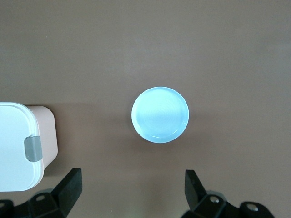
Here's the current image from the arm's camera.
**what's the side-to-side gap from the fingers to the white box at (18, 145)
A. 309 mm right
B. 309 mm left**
B. 309 mm left

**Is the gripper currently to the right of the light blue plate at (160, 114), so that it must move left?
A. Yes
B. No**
B. No

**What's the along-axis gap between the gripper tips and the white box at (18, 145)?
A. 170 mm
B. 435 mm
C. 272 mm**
C. 272 mm

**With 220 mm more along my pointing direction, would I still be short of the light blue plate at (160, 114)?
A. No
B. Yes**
B. Yes

